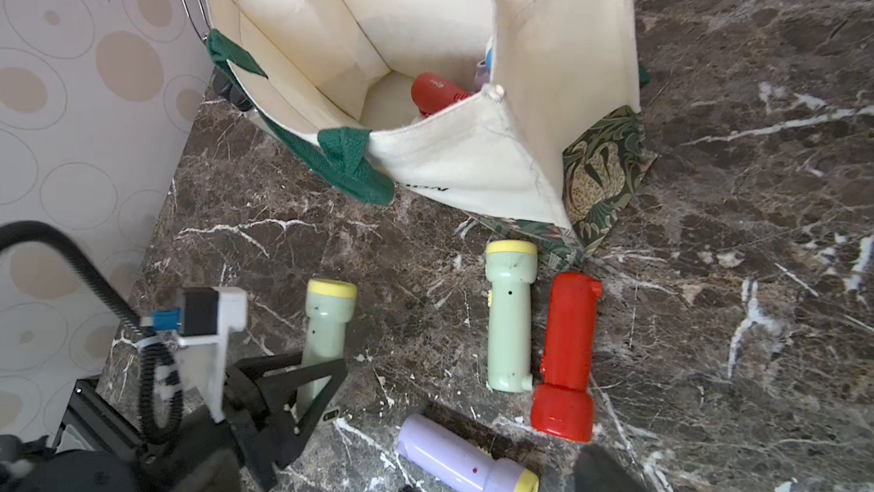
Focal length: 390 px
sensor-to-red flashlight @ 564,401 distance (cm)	29.3
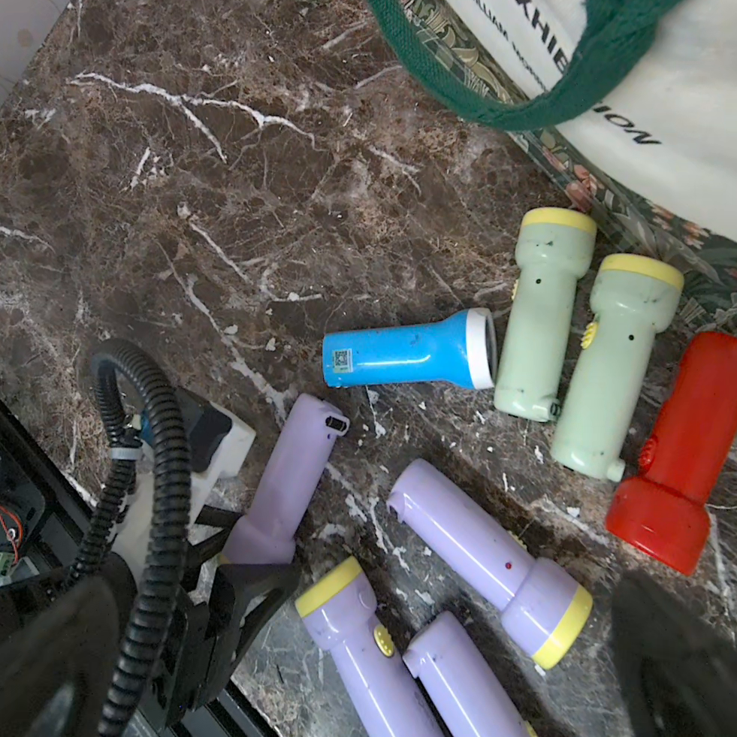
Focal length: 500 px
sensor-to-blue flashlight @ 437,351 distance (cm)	31.6
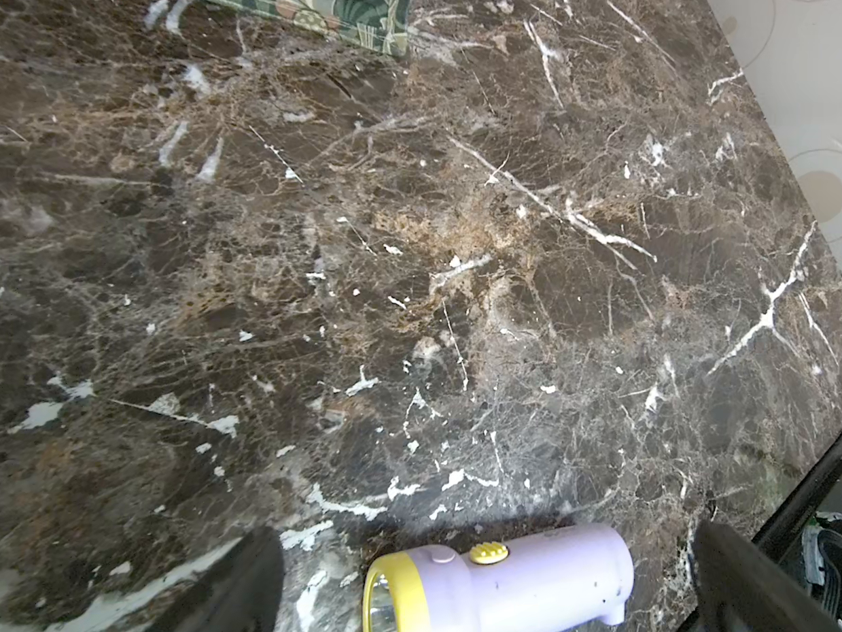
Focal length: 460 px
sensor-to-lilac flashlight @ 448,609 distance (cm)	16.4
